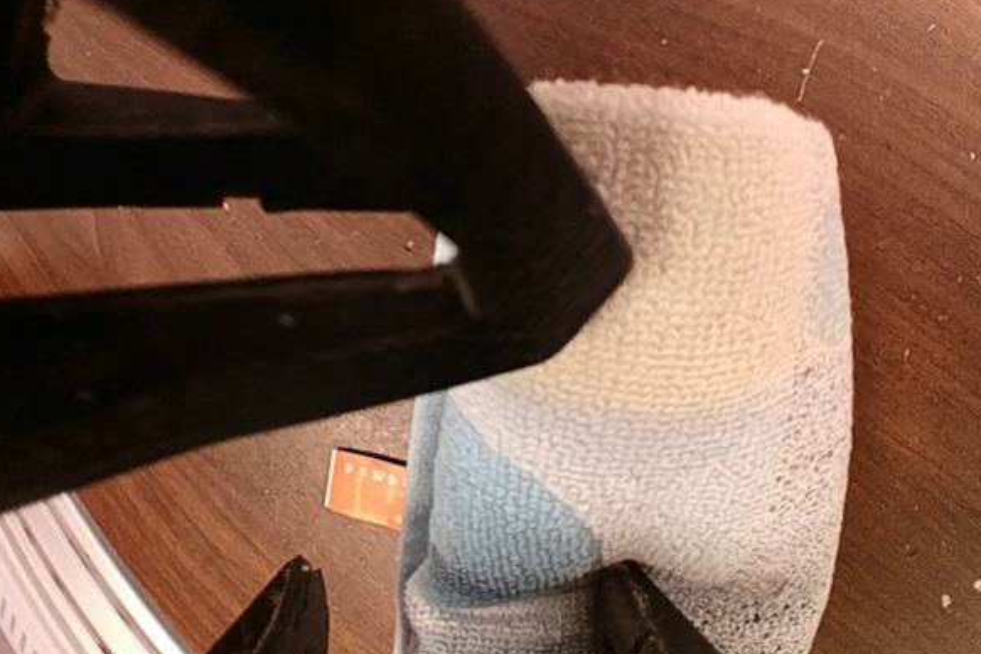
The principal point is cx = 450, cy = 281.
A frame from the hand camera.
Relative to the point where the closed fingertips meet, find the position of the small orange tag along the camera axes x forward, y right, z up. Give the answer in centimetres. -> [4.4, -2.2, 0.3]
